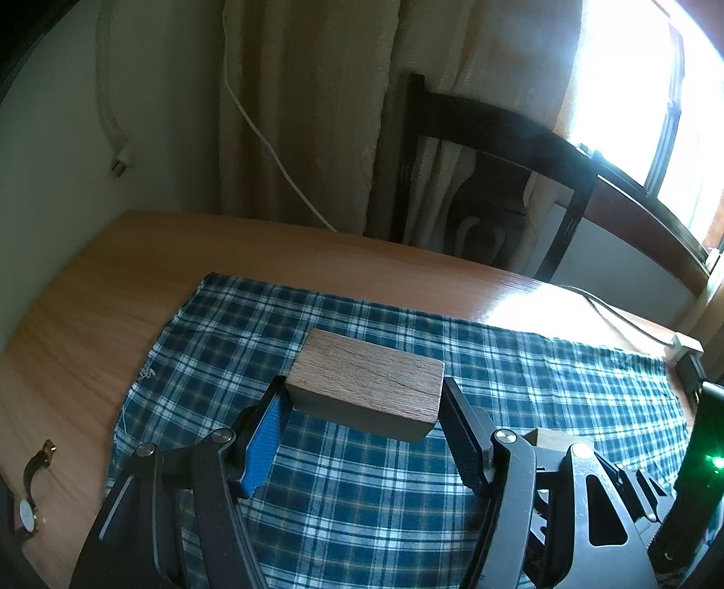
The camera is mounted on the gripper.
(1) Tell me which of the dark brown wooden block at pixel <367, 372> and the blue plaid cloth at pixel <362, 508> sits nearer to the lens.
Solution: The closer one is the dark brown wooden block.
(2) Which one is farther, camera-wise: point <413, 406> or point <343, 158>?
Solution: I'd go with point <343, 158>.
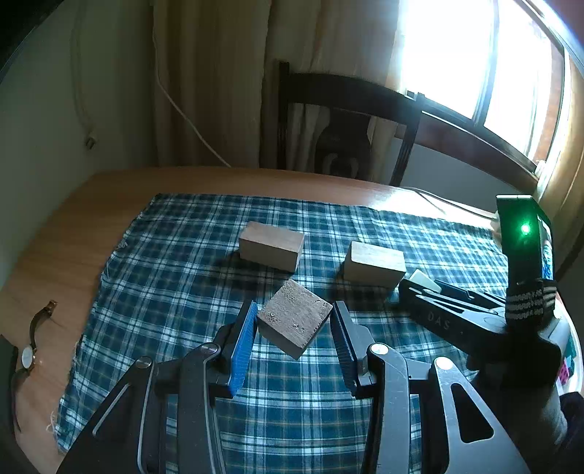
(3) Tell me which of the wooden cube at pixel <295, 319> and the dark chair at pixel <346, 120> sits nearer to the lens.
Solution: The closer one is the wooden cube.
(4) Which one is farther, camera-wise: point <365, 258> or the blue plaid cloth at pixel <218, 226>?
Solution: I'd go with the blue plaid cloth at pixel <218, 226>.
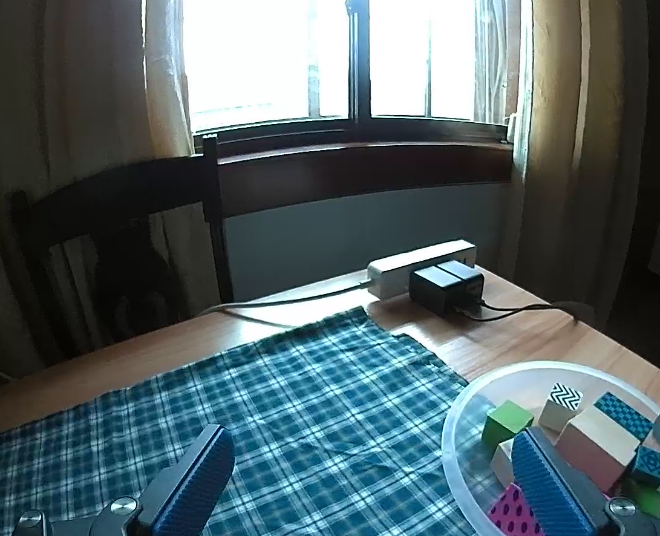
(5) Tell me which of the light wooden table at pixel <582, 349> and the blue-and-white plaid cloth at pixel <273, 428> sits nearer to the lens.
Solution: The closer one is the blue-and-white plaid cloth.
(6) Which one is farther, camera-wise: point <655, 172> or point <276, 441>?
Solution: I'd go with point <655, 172>.
